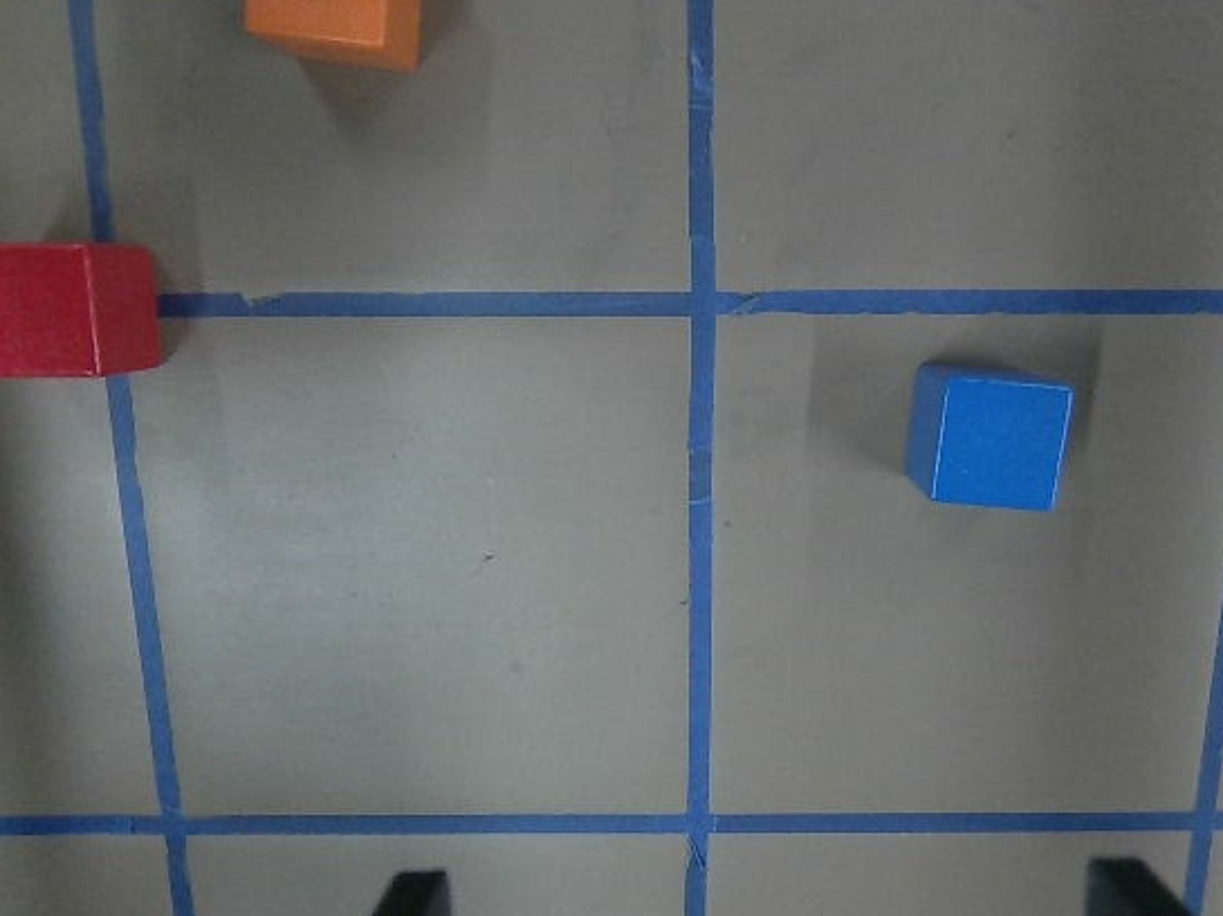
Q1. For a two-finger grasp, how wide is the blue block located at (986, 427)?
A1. 2.4 in

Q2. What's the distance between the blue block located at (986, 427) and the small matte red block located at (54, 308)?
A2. 13.8 in

